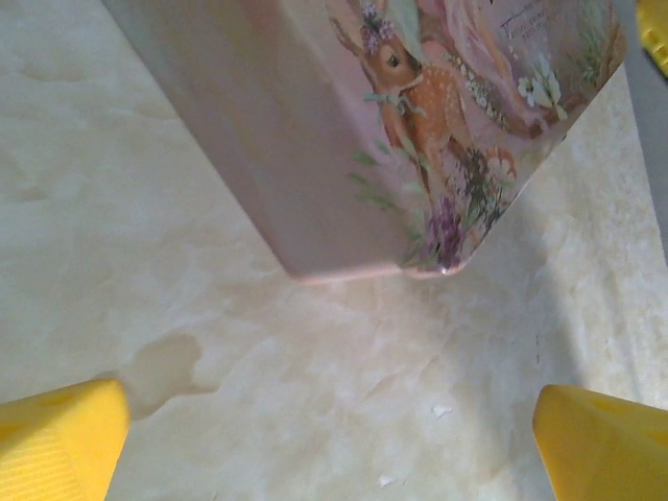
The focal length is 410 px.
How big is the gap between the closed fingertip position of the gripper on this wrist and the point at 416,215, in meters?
0.060

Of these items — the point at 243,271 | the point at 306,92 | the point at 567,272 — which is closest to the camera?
the point at 306,92

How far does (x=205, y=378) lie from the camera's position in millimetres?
164

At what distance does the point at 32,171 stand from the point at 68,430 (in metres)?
0.104

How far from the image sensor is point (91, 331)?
5.64 inches

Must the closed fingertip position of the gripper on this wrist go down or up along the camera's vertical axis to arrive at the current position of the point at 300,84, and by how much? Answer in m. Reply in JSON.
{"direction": "up", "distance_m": 0.083}

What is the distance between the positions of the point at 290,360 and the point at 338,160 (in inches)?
3.97

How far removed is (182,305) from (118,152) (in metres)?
0.064

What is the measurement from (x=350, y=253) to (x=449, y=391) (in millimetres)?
141

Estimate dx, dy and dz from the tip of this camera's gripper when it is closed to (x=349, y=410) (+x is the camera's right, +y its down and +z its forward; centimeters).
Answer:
(1.0, 4.2, 10.7)

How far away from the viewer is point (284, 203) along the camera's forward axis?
0.158 metres

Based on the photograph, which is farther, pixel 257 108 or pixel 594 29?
pixel 594 29

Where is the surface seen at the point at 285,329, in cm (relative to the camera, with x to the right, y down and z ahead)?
(-1.9, 3.4, 18.7)

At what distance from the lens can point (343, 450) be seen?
196 mm

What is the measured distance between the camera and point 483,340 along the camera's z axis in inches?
10.58

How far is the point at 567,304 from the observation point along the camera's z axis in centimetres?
34.0

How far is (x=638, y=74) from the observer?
54.5 cm

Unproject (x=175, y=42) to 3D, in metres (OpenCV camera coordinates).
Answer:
(-0.054, -0.075, 0.145)

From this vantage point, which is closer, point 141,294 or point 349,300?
point 141,294

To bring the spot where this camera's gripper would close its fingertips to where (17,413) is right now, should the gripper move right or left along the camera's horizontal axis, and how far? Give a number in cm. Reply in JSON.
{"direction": "left", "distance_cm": 5.8}

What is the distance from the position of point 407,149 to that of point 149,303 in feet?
0.359

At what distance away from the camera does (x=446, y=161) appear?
5.28 inches

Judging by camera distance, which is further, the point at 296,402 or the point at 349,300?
the point at 349,300

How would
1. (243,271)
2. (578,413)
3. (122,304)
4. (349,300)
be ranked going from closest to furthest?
(578,413) → (122,304) → (243,271) → (349,300)

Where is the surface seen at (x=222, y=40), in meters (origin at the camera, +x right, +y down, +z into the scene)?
(-0.033, -0.067, 0.128)

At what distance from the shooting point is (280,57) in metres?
0.116

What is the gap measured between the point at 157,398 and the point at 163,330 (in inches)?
0.98
